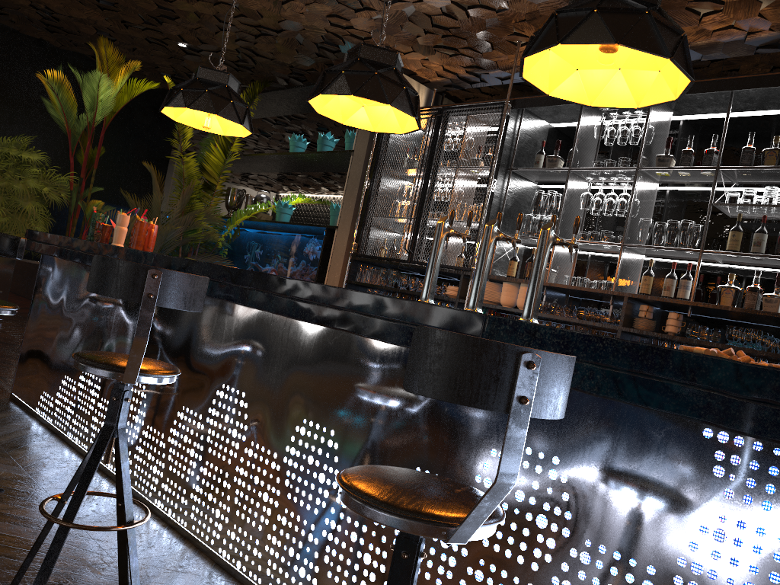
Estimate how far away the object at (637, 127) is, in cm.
524.2
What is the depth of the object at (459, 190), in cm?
638.9
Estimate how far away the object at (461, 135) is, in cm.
630.1
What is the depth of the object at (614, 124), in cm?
519.7
